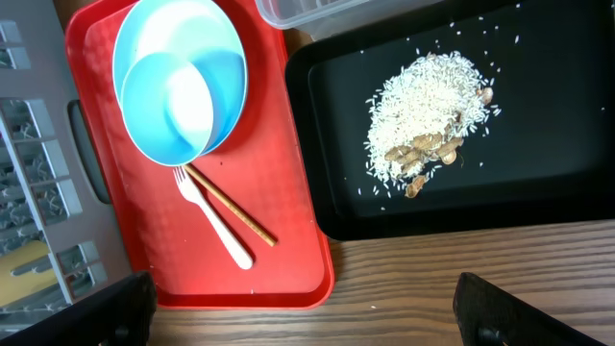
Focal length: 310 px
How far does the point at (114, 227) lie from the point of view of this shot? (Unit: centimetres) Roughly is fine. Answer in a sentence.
That's 44 cm.
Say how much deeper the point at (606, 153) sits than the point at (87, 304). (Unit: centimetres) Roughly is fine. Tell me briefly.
Estimated 18 cm.
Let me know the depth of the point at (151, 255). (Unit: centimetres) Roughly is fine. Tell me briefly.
Roughly 45 cm from the viewpoint.
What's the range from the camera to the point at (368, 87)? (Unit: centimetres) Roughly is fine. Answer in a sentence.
It's roughly 30 cm from the lens.
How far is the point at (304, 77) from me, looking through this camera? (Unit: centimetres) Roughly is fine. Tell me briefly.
Depth: 31 cm.
